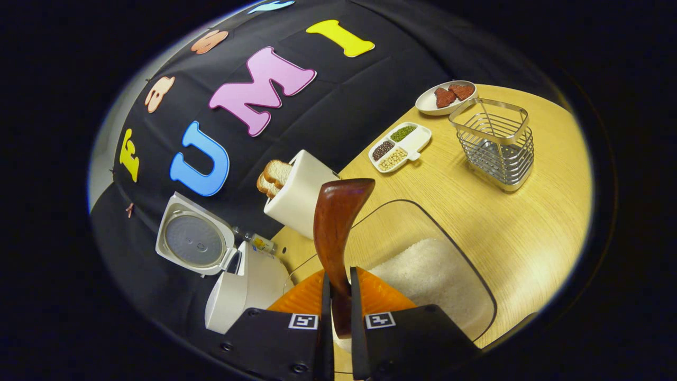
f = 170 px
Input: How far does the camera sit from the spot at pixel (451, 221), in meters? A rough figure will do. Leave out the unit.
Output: 0.19
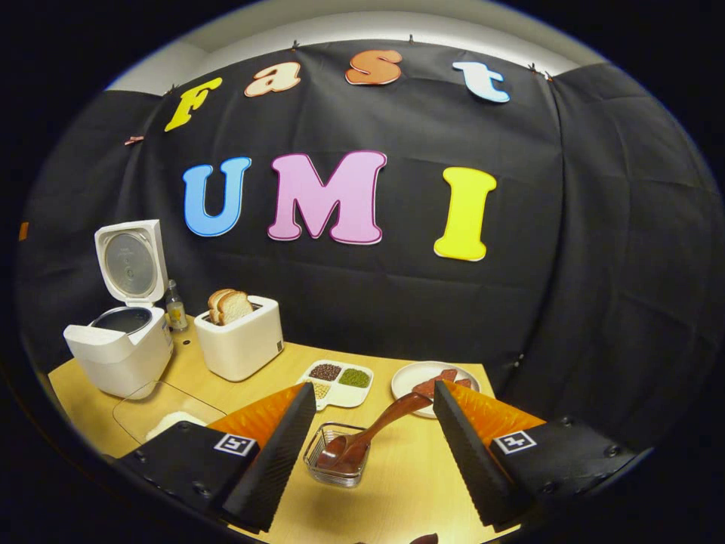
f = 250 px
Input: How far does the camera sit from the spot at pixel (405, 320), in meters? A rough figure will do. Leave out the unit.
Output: 0.71
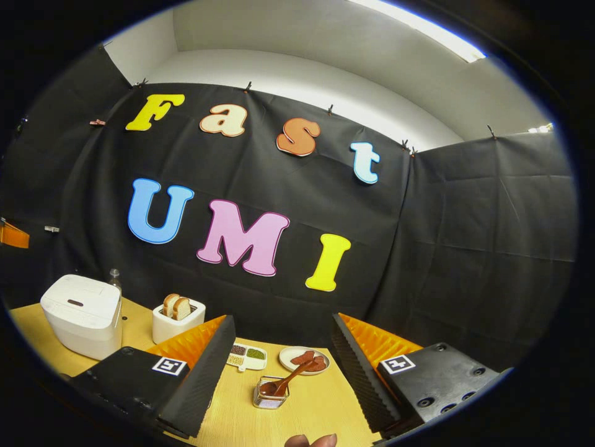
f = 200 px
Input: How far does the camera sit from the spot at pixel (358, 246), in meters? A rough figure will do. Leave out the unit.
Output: 0.95
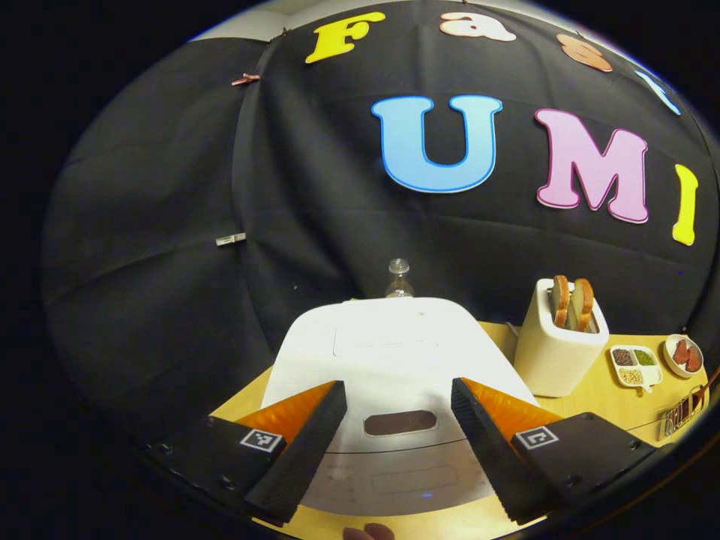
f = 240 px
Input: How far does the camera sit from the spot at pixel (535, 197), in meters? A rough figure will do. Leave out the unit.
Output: 0.42
